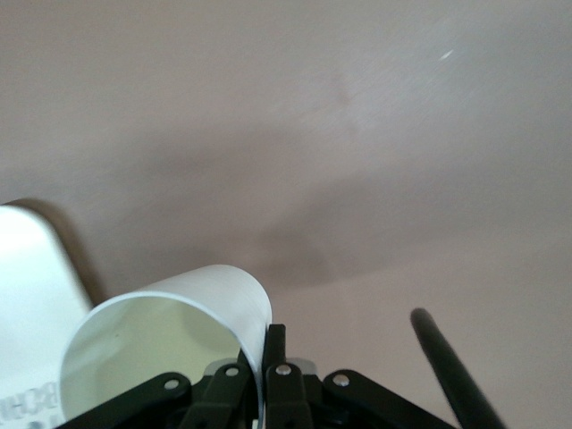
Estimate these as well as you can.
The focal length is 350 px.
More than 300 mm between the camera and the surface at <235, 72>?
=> No
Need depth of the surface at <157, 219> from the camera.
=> 256 mm
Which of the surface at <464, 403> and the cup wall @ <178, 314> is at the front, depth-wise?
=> The surface at <464, 403>
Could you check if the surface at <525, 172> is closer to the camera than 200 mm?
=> No
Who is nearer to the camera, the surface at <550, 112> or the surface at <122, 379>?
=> The surface at <122, 379>
